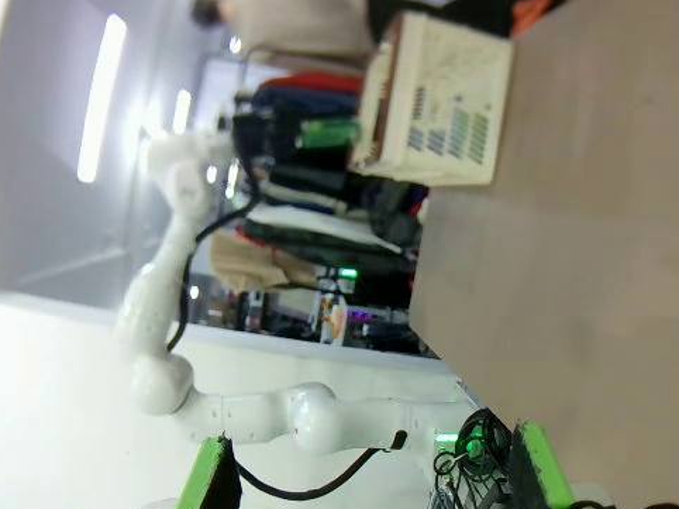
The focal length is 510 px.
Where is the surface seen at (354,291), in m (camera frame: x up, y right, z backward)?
(-0.207, 0.083, -2.900)

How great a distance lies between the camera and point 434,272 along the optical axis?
3.509 feet

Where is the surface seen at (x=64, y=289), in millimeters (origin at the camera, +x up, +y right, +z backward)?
(-198, -1701, -2844)

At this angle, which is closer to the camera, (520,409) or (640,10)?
(640,10)

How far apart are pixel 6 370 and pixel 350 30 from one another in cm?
219.2

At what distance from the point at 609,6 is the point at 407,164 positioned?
1.305 ft

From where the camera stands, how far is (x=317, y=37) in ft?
7.768

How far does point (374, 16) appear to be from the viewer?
2410 mm

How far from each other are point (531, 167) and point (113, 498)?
195.2 centimetres

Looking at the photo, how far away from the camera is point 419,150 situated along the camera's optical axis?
0.797m

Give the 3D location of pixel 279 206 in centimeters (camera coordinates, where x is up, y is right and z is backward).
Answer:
(19.8, -24.7, -209.8)

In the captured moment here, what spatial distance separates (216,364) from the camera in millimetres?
1803

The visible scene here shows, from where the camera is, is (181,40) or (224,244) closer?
(224,244)

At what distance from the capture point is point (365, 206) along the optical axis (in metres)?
2.103

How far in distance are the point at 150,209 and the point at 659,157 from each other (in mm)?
4131

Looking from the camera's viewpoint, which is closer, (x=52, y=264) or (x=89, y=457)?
(x=89, y=457)

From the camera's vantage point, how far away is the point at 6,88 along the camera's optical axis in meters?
2.065

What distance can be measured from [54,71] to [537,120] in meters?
2.684

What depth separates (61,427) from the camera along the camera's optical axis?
1.746 meters

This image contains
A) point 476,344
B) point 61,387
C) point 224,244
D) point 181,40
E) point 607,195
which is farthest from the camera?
point 181,40

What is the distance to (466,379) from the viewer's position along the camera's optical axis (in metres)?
0.788

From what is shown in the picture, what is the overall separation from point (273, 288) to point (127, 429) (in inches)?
32.60

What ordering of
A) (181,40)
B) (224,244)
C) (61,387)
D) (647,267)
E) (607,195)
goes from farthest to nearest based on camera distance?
(181,40), (224,244), (61,387), (607,195), (647,267)
